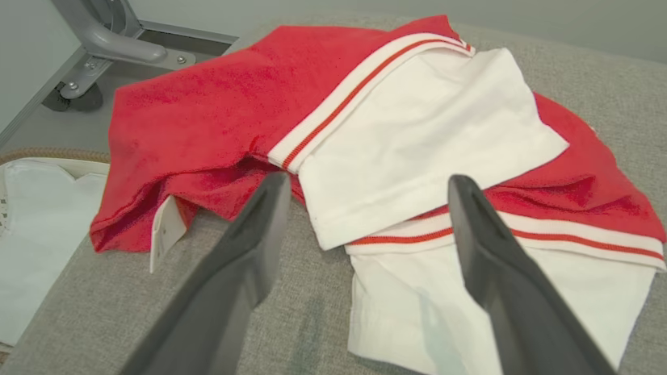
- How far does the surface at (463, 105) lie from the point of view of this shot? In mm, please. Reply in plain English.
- The surface at (463, 105) sits about 194 mm away.
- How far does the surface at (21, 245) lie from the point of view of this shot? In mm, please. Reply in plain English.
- The surface at (21, 245) sits about 541 mm away.
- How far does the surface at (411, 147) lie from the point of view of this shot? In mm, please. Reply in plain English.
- The surface at (411, 147) sits about 192 mm away.
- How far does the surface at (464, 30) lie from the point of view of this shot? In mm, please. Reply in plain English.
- The surface at (464, 30) sits about 304 mm away.
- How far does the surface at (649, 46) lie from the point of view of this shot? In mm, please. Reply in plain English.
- The surface at (649, 46) sits about 502 mm away.
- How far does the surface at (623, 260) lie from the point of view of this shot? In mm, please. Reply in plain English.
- The surface at (623, 260) sits about 177 mm away.
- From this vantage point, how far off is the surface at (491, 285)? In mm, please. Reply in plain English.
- Around 79 mm.
